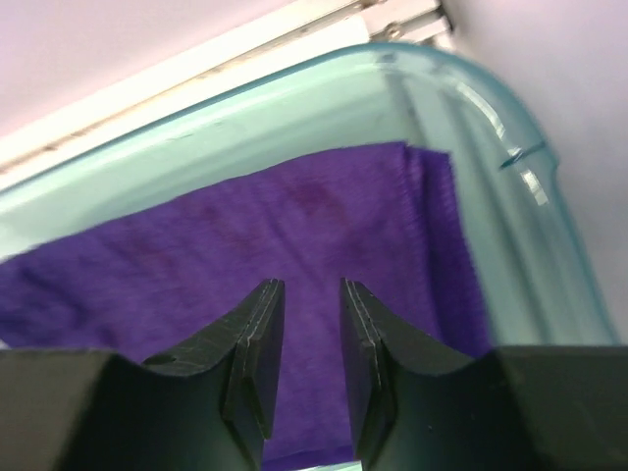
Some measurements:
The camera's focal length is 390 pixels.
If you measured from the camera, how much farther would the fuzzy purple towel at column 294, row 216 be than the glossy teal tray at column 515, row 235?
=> 4.7 cm, approximately.
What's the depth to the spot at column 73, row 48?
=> Estimated at 27.2 cm.
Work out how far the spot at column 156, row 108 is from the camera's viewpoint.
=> The spot at column 156, row 108 sits about 28.8 cm away.
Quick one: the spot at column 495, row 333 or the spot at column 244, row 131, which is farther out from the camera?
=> The spot at column 244, row 131 is the more distant one.
